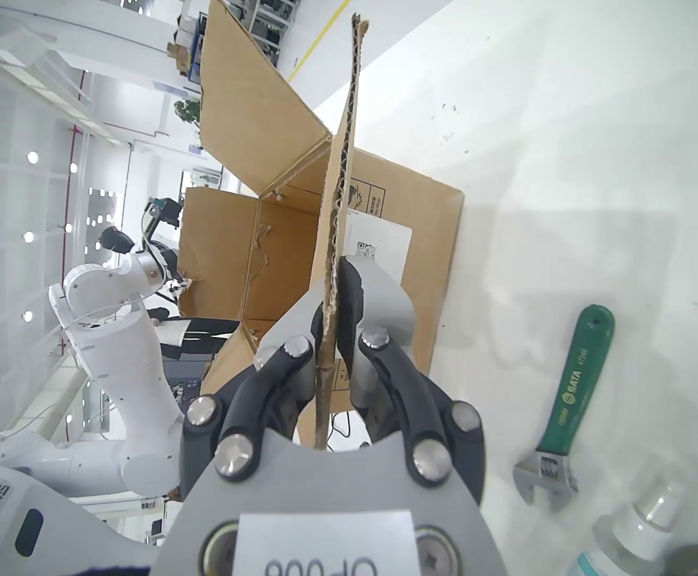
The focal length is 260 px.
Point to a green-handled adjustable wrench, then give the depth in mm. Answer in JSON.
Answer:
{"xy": [577, 393], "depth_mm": 164}

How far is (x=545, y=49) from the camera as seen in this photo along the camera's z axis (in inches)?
7.83

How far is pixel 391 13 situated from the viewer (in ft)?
4.92

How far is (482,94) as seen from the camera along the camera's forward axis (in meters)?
0.25

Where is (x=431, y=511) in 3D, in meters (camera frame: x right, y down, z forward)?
(0.018, 0.047, 0.050)

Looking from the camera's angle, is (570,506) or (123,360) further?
(123,360)

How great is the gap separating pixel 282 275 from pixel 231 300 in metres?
0.10

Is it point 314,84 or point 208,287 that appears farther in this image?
point 314,84

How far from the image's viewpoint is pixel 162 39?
4519 millimetres

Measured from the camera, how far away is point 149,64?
4.61 meters

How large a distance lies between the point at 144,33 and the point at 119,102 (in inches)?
75.74

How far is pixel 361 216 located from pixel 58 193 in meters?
9.03

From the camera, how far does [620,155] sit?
0.510 feet

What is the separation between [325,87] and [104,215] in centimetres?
705.4

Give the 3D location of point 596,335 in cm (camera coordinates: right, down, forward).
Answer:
(16.6, 3.8, 15.9)

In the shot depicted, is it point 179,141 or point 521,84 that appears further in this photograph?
point 179,141

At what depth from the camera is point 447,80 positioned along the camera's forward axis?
0.964 ft

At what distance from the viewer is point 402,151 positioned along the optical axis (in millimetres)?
360
